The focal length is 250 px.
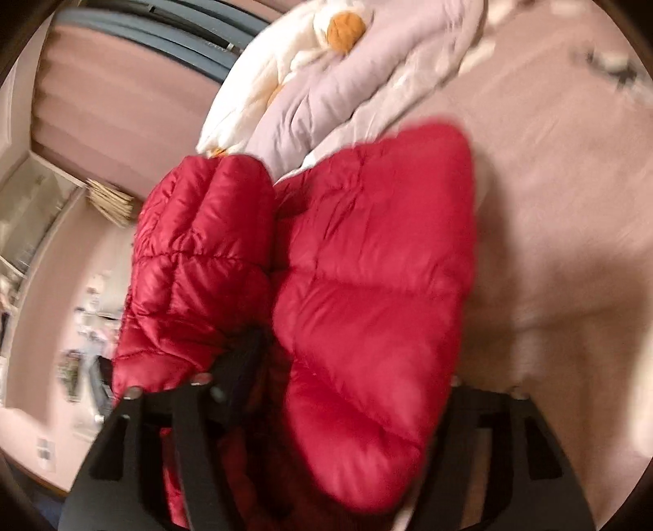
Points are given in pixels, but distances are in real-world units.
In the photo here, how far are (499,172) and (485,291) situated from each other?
0.07 m

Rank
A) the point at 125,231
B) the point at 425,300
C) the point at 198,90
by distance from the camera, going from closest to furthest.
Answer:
the point at 425,300
the point at 198,90
the point at 125,231

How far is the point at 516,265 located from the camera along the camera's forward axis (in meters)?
0.09

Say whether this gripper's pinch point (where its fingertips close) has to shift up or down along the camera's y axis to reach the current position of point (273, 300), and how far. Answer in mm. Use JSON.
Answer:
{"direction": "up", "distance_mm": 20}

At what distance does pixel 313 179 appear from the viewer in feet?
0.48

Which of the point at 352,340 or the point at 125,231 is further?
the point at 125,231

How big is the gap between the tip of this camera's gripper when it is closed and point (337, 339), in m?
0.05

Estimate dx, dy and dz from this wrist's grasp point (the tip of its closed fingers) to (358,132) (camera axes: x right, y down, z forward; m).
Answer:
(0.036, -0.196, 0.138)

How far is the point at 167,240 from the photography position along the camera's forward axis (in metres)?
0.10

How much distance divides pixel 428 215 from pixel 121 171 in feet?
6.22

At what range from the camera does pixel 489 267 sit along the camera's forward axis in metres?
0.11

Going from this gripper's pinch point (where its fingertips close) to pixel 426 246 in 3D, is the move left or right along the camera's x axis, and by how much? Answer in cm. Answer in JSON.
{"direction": "right", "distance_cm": 3.0}

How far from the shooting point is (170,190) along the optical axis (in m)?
0.12

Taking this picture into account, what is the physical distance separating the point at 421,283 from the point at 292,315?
0.194ft

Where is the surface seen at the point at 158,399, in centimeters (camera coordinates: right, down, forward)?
(-5.9, 4.6, 6.5)

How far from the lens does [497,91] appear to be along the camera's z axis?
127 millimetres

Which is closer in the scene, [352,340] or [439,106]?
[352,340]

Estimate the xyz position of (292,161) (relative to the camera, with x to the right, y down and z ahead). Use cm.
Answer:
(-5.3, -16.3, 35.9)

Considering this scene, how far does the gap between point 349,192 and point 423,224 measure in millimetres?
50

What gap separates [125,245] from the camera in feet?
4.19

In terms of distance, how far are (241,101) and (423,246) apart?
0.59 meters

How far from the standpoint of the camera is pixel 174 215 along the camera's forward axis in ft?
0.36

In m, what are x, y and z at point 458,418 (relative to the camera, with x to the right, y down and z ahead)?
(0.040, 0.046, 0.058)

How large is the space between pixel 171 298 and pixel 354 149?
127 mm

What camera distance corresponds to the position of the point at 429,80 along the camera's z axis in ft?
0.62

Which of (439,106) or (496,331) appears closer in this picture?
(496,331)

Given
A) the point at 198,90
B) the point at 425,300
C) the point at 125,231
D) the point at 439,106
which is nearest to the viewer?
the point at 425,300
